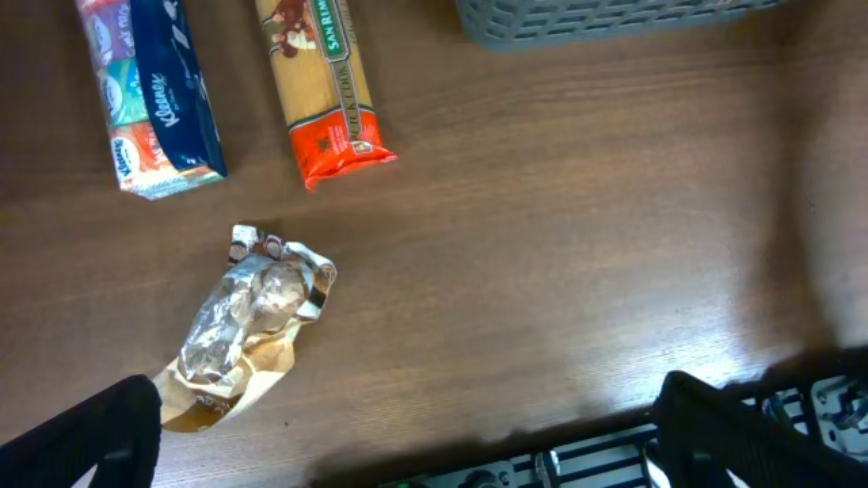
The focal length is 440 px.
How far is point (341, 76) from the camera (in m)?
0.404
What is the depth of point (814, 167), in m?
0.474
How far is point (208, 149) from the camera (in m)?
0.383
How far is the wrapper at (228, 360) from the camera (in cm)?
37.4
